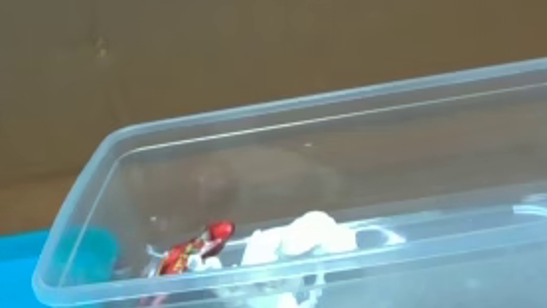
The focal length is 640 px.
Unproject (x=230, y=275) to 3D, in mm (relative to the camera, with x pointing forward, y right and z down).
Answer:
(276, -19, 52)

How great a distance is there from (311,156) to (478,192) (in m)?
0.123

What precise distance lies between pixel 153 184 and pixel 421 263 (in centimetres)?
22.3

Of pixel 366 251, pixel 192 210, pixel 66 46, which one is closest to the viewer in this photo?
pixel 366 251

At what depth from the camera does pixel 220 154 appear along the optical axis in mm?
442

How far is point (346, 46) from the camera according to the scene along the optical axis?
60.5 cm

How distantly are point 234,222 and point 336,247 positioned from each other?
3.78 inches

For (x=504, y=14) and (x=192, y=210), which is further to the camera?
(x=504, y=14)

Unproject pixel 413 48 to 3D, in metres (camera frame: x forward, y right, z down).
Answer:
(0.608, 0.132, -0.100)

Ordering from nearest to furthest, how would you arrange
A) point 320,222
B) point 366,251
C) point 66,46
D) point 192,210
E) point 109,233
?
1. point 366,251
2. point 109,233
3. point 320,222
4. point 192,210
5. point 66,46

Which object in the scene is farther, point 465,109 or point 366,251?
point 465,109

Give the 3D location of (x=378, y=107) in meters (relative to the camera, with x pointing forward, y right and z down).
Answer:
(0.434, 0.070, -0.031)

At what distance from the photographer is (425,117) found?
437 millimetres

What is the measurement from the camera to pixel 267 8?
587mm

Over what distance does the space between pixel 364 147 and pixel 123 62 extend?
271 millimetres

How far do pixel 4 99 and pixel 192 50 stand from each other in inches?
7.52

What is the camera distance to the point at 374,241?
436 mm

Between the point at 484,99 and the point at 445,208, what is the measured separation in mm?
84

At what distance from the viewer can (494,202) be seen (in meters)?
0.456

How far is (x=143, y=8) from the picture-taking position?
583 mm

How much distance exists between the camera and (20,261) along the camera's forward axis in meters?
0.501

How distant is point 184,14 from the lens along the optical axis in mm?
586

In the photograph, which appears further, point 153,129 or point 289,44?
point 289,44
